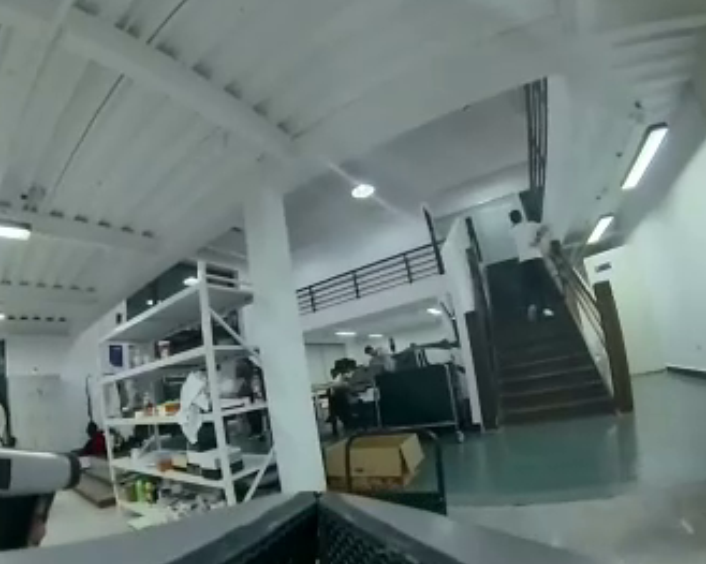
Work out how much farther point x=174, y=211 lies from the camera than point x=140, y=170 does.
By about 0.66 metres.

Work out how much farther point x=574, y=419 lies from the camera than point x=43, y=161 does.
By about 1.04 metres.

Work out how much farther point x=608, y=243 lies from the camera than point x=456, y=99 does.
By about 2.77 metres.

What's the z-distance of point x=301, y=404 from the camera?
Estimated at 2.15 metres.

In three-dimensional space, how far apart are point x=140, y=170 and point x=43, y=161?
Estimated: 0.74 metres.

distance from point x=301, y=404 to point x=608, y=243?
approx 5.46 metres

